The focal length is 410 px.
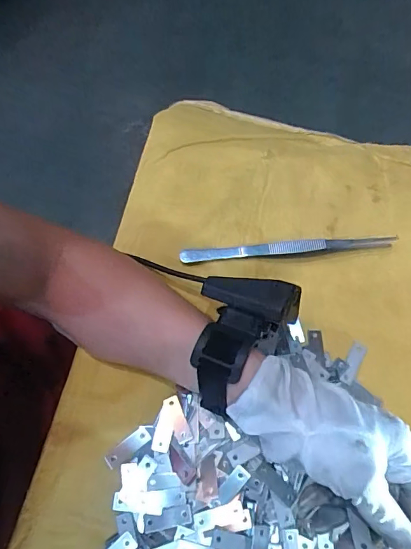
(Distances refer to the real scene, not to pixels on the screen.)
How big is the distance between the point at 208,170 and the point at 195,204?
0.038 meters

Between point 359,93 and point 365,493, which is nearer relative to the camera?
point 365,493

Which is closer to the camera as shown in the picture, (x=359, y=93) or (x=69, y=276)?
(x=69, y=276)

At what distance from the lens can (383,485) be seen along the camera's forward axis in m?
0.242

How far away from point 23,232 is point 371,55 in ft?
4.534

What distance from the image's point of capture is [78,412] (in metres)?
0.324

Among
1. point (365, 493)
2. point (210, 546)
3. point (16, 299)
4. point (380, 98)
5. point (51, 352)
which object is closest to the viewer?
point (365, 493)

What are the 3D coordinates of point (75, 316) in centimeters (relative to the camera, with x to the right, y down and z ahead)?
(-9.8, 3.2, 31.1)

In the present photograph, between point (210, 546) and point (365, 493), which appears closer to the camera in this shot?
point (365, 493)

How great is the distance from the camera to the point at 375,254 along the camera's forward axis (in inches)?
14.54

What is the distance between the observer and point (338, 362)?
0.345m

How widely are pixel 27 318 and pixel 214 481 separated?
283 mm

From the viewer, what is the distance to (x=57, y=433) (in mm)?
320

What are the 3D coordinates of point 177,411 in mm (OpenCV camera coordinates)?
(-22, 107, 322)

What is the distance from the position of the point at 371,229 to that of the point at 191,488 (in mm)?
268

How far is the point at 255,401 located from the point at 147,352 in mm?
90

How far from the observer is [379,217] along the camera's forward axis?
377 mm

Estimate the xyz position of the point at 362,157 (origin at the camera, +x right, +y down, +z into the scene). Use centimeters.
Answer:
(15.1, -11.2, 39.6)

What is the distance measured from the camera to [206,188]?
390 mm

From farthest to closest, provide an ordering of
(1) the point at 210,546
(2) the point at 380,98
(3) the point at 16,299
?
(2) the point at 380,98 → (3) the point at 16,299 → (1) the point at 210,546

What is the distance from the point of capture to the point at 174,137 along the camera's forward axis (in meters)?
0.428

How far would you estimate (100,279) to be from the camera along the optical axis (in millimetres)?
308
